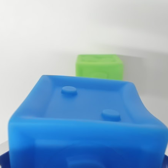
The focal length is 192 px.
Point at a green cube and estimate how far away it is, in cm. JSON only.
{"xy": [98, 66], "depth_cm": 21.5}
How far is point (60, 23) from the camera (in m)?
0.25
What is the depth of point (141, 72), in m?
0.27
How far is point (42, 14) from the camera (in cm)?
24.7
